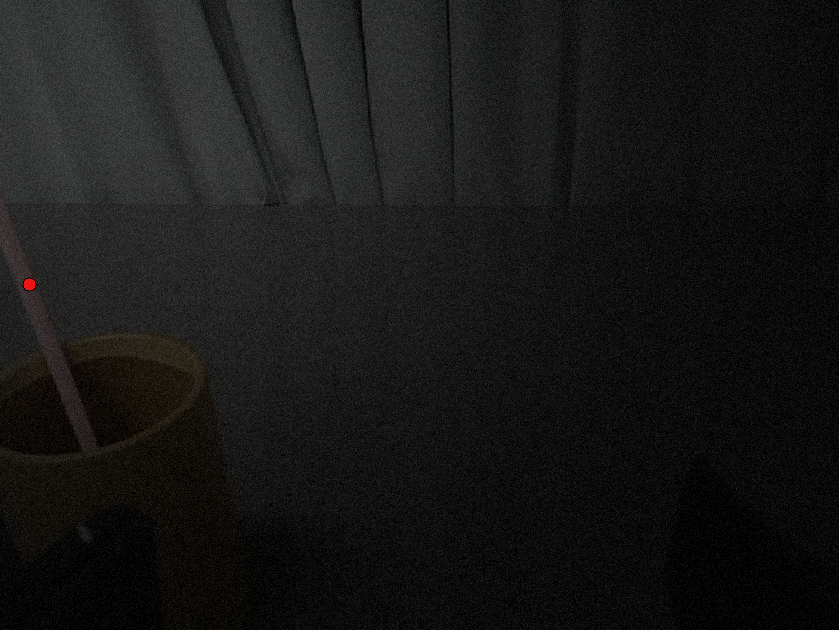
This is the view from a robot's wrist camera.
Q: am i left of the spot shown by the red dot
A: No.
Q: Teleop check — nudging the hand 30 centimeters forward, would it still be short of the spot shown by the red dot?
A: No.
